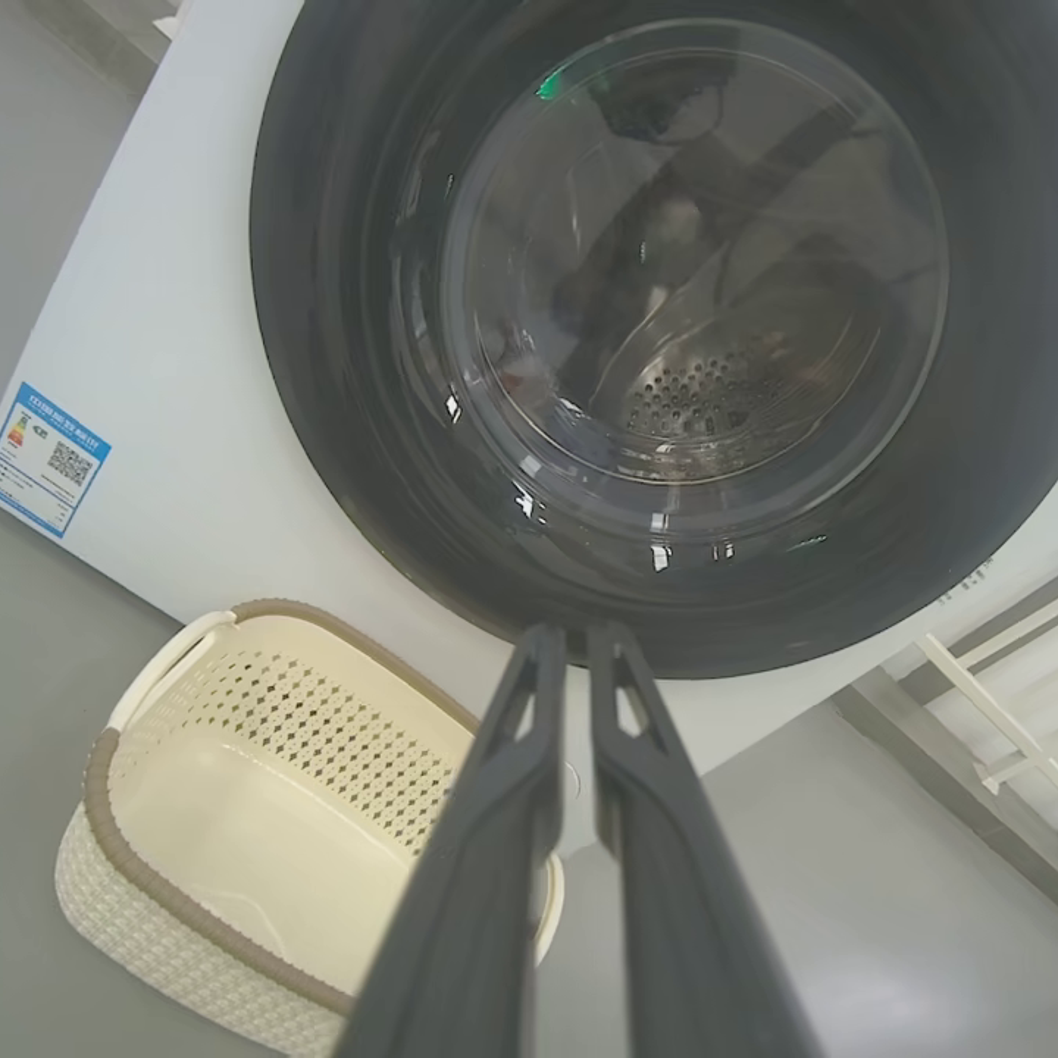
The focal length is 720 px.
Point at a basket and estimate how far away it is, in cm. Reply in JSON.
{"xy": [279, 747], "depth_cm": 54.5}
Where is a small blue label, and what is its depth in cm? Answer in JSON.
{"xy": [50, 453], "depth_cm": 48.1}
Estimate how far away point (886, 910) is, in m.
1.12
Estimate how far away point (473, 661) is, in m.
0.55
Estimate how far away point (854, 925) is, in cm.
101.9
